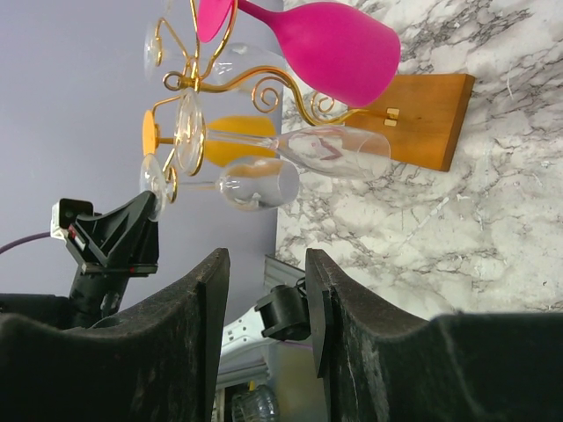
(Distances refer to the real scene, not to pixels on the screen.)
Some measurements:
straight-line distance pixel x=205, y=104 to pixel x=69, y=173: 319 mm
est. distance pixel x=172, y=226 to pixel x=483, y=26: 671 mm
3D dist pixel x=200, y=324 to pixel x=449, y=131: 429 mm
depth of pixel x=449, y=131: 429 mm
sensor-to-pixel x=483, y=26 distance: 412 mm
